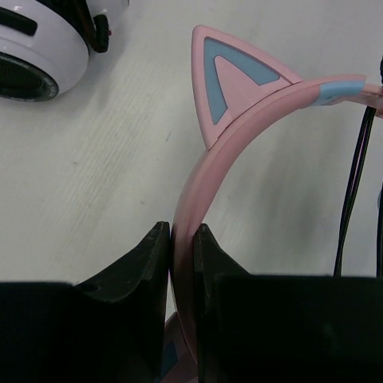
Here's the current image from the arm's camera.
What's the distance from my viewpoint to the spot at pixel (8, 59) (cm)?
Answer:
Somewhere near 17.3 cm.
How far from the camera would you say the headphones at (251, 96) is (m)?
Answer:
I'd say 0.129 m.
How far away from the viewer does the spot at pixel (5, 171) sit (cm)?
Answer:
I'd say 24.0 cm.
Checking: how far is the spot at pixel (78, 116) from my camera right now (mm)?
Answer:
The depth is 254 mm.
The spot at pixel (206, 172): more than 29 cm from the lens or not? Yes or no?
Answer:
no
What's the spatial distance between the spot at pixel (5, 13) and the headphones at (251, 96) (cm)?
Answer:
It comes to 13.5 cm.
